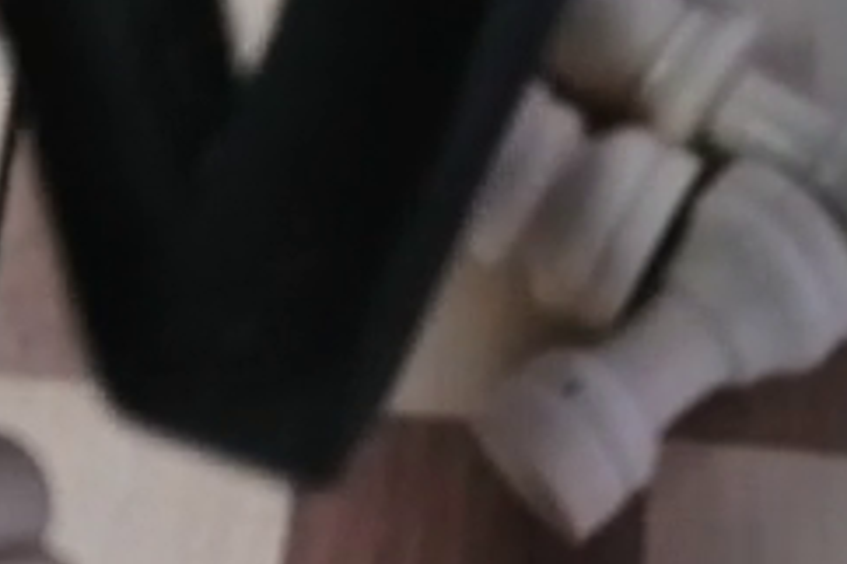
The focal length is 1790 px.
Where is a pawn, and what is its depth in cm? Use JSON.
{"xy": [761, 299], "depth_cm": 13.7}
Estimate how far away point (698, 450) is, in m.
0.148
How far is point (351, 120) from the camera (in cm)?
7.7
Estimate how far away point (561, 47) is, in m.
0.148
